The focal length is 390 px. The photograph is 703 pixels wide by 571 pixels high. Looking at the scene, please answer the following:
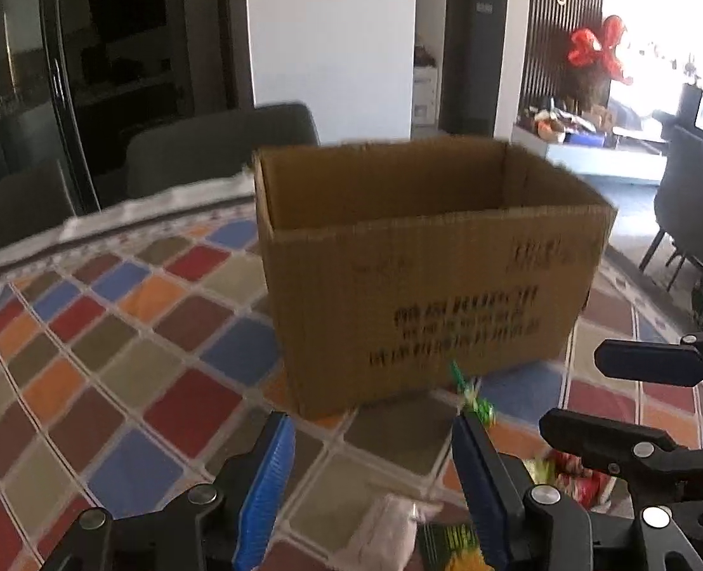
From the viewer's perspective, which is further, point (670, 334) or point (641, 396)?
point (670, 334)

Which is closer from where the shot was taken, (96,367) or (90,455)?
(90,455)

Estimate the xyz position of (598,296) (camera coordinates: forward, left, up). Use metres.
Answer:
(0.379, -0.279, -0.007)

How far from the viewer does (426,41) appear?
325.2 cm

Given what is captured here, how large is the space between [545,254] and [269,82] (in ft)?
4.250

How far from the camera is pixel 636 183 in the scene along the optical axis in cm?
246.5

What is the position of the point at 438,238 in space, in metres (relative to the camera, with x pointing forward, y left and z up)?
(0.200, -0.045, 0.025)

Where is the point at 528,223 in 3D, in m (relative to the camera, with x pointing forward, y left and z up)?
(0.206, -0.100, 0.038)

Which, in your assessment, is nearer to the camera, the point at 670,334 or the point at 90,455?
the point at 90,455

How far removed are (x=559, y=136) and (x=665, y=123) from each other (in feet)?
5.572

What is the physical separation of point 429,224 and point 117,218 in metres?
0.592

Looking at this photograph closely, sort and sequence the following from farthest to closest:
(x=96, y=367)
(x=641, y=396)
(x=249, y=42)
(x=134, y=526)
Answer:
(x=249, y=42), (x=96, y=367), (x=641, y=396), (x=134, y=526)

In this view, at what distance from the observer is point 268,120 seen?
680 mm

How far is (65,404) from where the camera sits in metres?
0.282

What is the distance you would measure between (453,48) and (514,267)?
3615 millimetres

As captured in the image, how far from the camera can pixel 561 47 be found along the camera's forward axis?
201.4 centimetres

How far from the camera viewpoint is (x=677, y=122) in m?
2.408

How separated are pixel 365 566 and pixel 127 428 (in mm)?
217

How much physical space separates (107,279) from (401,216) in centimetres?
37.4

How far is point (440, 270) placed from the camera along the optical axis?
213mm

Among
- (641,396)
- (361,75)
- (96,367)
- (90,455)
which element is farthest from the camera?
(361,75)

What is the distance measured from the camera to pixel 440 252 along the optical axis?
206mm

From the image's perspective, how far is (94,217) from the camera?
1.959ft
